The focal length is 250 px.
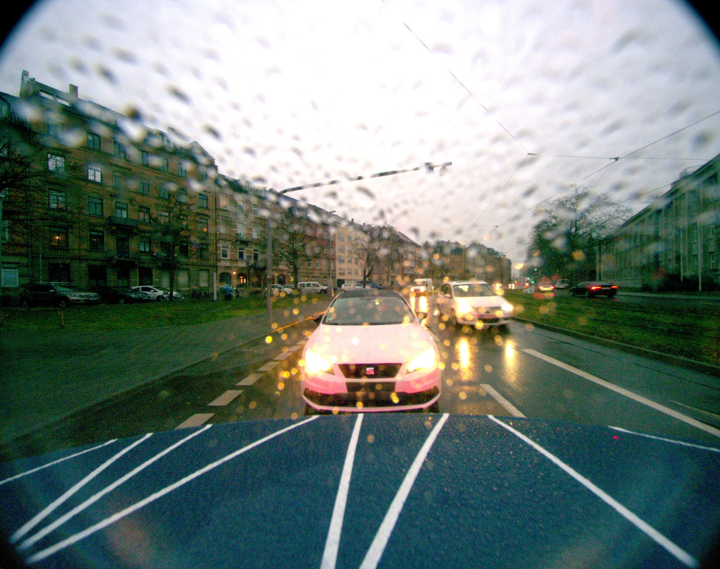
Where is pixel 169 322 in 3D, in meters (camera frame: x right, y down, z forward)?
(-8.30, 1.52, 10.92)

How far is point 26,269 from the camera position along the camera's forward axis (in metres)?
22.5

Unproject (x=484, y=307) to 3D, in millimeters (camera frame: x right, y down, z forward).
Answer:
(4111, 681, 8462)

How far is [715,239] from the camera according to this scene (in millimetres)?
23104

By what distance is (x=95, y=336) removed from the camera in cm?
777

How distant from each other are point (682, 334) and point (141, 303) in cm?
2892

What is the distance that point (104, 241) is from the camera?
1194 inches

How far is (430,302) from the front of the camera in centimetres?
2195

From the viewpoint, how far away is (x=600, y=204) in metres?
37.7

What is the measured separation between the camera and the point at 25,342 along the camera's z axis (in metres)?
7.12

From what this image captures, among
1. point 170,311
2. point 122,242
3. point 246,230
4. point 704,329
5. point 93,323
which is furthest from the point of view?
point 246,230

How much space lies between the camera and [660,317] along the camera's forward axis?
10.0m

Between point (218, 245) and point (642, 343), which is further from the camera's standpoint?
point (218, 245)

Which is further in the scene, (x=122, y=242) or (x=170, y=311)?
(x=122, y=242)

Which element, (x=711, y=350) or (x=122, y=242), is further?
(x=122, y=242)

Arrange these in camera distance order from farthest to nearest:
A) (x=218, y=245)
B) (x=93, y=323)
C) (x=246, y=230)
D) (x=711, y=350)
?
(x=246, y=230), (x=218, y=245), (x=93, y=323), (x=711, y=350)

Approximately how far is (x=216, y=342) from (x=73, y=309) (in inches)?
598

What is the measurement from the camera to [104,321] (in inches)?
432

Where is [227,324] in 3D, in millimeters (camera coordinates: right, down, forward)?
(-5474, 1532, 10312)

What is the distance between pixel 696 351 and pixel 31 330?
1896 centimetres

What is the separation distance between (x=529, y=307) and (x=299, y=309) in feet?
45.5

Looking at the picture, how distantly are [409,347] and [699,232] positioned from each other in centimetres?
4163

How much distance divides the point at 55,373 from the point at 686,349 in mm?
12907
